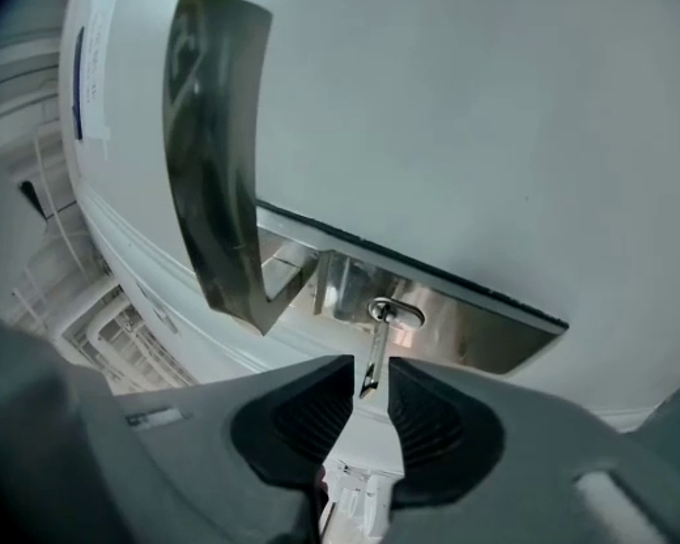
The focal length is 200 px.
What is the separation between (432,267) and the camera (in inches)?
3.67

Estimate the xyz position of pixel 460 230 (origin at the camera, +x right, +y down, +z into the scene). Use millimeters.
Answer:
(55, -19, 79)

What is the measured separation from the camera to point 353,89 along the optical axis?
0.061m

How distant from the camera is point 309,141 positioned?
8.1 centimetres

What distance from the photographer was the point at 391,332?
13.8cm

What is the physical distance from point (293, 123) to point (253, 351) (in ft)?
0.827

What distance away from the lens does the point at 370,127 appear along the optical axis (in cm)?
6.8

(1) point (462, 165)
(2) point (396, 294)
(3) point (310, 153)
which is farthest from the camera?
(2) point (396, 294)

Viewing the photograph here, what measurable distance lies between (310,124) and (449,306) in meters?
0.127

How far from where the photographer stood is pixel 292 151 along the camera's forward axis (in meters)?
0.087

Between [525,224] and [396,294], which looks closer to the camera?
[525,224]

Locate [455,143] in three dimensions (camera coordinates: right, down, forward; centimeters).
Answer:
(4.4, -5.0, 5.9)

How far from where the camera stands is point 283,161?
9.2 cm

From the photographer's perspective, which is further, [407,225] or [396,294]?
[396,294]

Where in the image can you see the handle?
(221, 143)

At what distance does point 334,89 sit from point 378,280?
10.2 cm

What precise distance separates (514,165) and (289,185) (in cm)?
10.5

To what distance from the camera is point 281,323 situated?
0.641ft

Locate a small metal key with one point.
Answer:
(374,344)

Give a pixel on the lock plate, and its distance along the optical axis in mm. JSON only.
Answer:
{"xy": [475, 322], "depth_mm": 112}
